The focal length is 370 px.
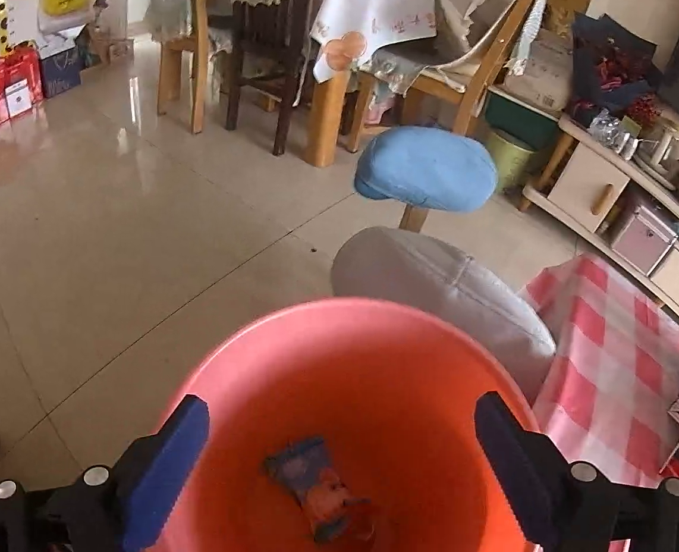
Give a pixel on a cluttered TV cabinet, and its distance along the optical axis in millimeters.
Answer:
[640,215], 1003 millimeters

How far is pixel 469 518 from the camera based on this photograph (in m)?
0.197

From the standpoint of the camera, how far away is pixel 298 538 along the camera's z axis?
22.9 cm

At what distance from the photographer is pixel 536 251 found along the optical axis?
1.221 metres

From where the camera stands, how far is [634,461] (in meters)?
0.221

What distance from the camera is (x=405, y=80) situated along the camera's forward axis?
1134 mm

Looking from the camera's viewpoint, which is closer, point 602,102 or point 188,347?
point 188,347

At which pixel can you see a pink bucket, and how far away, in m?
(342, 305), 0.221 m

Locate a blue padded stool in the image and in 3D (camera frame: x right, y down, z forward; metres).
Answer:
[425,173], at (0.132, -0.160, 0.542)

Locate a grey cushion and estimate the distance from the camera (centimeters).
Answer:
[438,286], 32.7 centimeters

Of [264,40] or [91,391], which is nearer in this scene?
[91,391]

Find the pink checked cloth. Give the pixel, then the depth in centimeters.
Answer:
(616,358), 30.7 centimeters

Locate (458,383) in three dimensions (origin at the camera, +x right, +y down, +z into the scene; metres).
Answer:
(0.077, 0.069, 0.223)

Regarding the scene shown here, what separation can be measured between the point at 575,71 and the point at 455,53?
1.656ft

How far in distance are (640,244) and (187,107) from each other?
207.7 cm

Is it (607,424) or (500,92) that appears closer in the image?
(607,424)

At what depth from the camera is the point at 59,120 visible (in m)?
1.467

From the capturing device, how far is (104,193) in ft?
3.492

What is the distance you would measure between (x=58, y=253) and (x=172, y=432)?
1.117 m

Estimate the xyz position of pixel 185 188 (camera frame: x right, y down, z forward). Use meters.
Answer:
(-0.511, -0.296, 1.118)

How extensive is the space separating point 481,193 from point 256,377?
1.729ft

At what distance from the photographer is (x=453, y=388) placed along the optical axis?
22.7 cm
